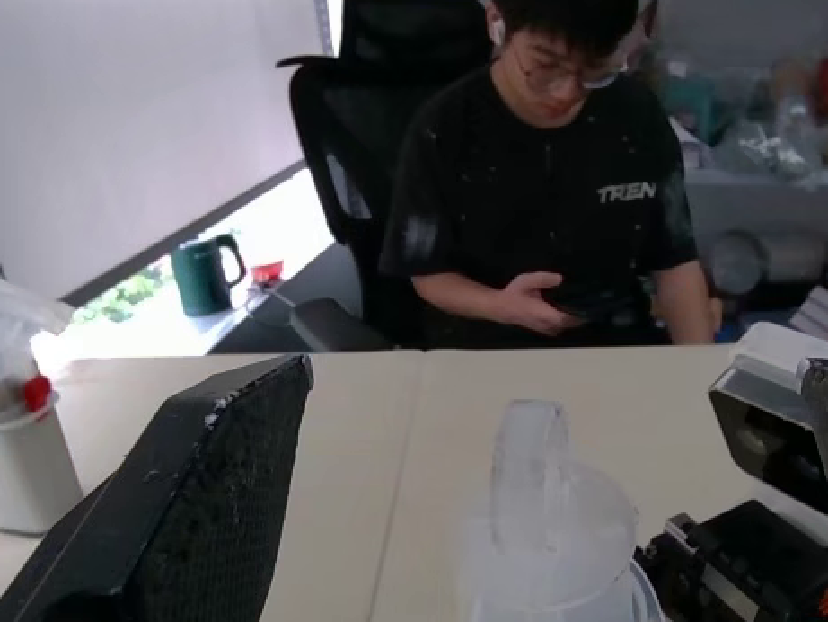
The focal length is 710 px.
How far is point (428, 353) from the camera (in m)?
0.727
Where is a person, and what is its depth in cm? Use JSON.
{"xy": [548, 184], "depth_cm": 101.1}
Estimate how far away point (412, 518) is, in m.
0.501
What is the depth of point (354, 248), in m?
1.230
